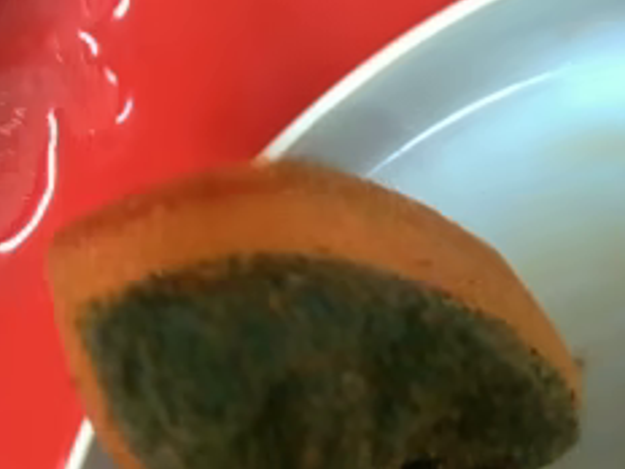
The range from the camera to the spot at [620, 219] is 122 millimeters.
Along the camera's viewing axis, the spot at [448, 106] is 115 millimeters out.
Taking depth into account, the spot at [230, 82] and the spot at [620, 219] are 56 millimeters apart.
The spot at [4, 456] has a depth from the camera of 112 millimeters.
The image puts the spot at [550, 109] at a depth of 118 millimeters.
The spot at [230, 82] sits 112 millimeters from the camera.
